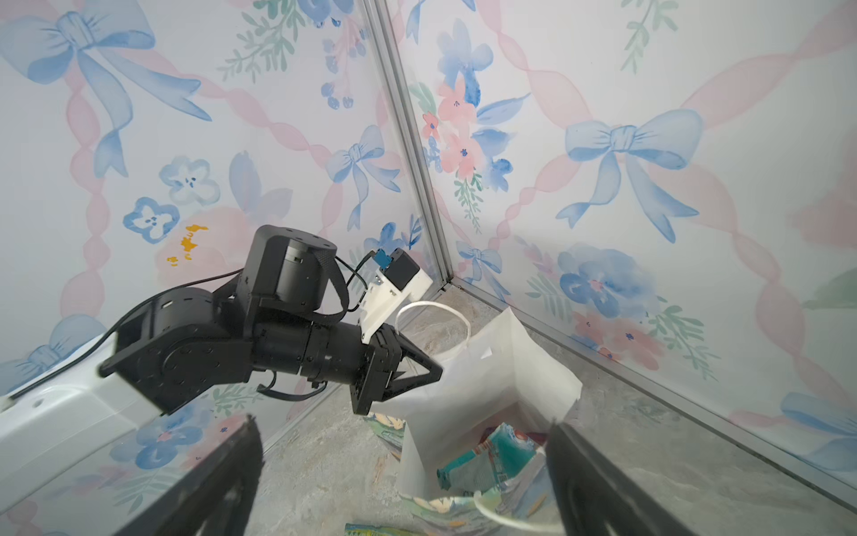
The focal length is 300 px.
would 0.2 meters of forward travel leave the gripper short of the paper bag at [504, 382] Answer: Yes
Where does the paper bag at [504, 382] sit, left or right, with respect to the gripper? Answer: Right
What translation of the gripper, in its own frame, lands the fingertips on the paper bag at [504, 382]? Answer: Right: 0.144 meters; down: 0.238 meters; forward: 0.248 meters
